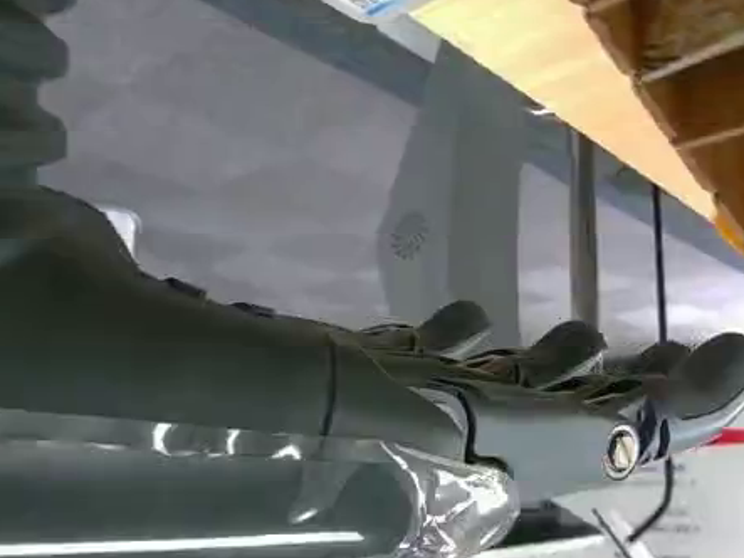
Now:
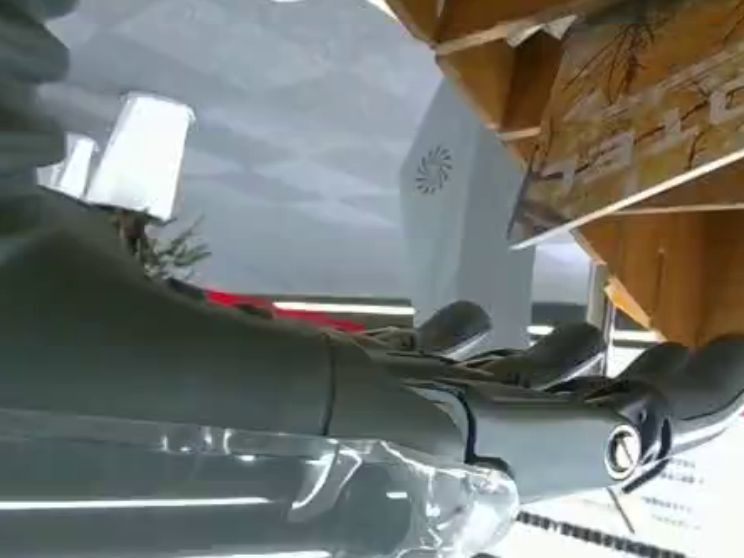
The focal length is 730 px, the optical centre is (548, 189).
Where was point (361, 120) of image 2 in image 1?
[316, 204]
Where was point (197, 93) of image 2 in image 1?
[144, 197]
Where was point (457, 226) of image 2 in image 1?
[440, 286]
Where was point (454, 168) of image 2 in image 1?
[429, 231]
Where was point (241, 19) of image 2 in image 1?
[188, 115]
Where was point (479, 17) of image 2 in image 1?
out of view
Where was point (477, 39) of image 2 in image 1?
out of view
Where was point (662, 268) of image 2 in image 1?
out of view
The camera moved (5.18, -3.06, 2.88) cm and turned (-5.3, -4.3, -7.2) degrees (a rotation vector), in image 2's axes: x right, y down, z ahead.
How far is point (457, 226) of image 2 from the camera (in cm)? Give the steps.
Same point in image 1: (440, 286)
Lens distortion: small
Without the rotation = (440, 286) rotated by (5.3, 4.3, 7.2) degrees = (489, 207)
Parallax in x = 489 - 457 = 32 px
Pixels from centre = 489 - 548 = -59 px
Depth = (focal length * move right - pixels from centre * move ahead) / parallax = (730 * 5.18 - (-59) * 2.88) / 32 = (3781.4 - (-169.92)) / 32 = 3951.32 / 32 = 123.5 cm
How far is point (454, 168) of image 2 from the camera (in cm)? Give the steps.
Same point in image 1: (429, 231)
Lens distortion: small
Without the rotation = (429, 231) rotated by (5.3, 4.3, 7.2) degrees = (485, 152)
Parallax in x = 485 - 454 = 31 px
Pixels from centre = 485 - 548 = -63 px
Depth = (focal length * move right - pixels from centre * move ahead) / parallax = (730 * 5.18 - (-63) * 2.88) / 31 = (3781.4 - (-181.44)) / 31 = 3962.84 / 31 = 127.8 cm
